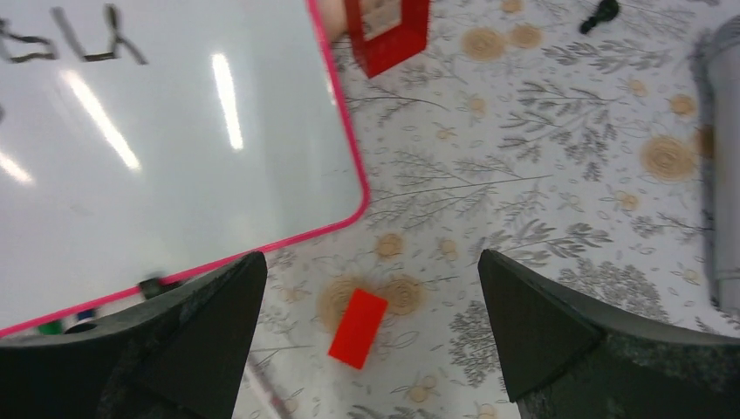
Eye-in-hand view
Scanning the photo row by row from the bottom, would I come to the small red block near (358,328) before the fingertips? Yes.
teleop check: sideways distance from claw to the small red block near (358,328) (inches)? Left 0.4 inches.
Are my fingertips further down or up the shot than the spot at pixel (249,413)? Up.
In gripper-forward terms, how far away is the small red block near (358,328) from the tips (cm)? 2.5 centimeters.
